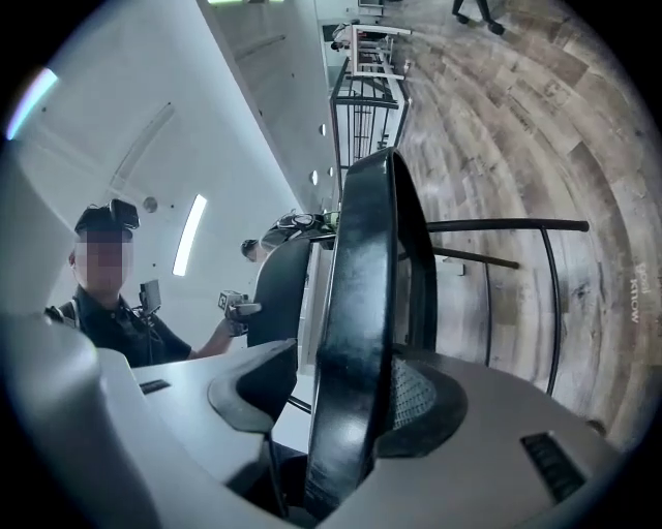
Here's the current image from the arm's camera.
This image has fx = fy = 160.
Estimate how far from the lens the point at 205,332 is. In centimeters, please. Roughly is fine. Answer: 283 centimeters.
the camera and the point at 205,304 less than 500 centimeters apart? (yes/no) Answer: yes
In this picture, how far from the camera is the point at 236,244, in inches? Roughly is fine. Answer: Maybe 147 inches.
